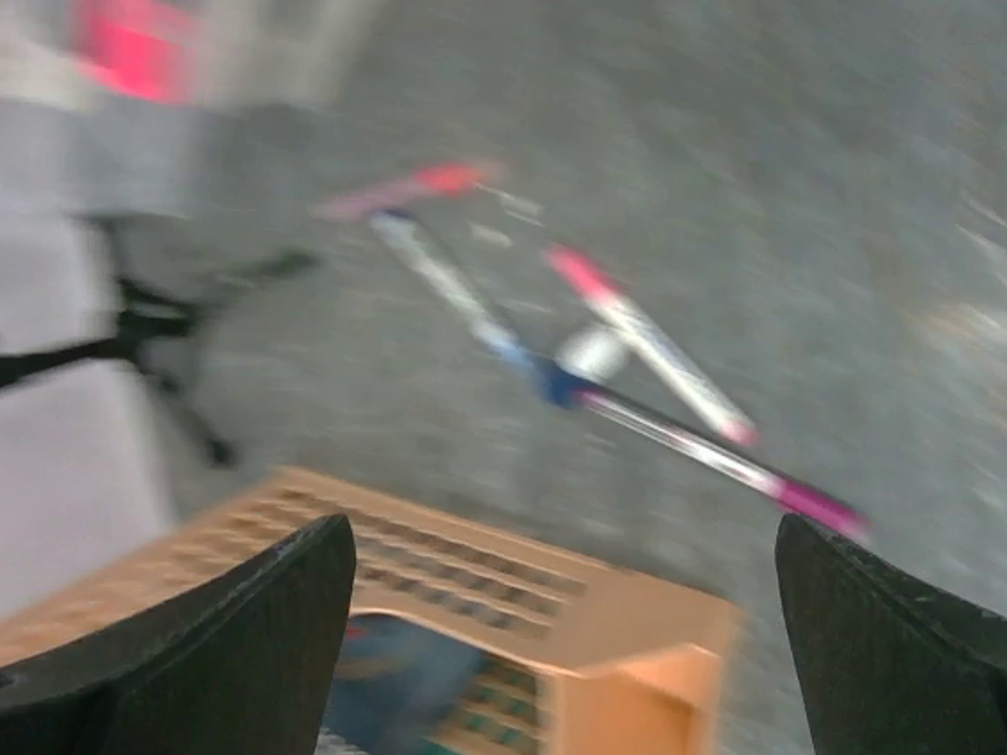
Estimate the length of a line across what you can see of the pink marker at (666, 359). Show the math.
Real size ≈ 13.4 cm
Endpoints: (554, 247), (751, 445)
Size in pixels = √((751 - 554)² + (445 - 247)²) = 279 px
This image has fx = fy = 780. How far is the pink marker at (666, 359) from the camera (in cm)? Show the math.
Depth = focal length × real size / size in pixels = 780 × 13.4 / 279 = 37.5 cm
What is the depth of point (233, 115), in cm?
44.7
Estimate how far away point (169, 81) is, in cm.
25.9
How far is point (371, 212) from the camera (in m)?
0.42
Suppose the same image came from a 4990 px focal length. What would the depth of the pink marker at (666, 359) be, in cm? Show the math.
Depth = focal length × real size / size in pixels = 4990 × 13.4 / 279 = 239.7 cm
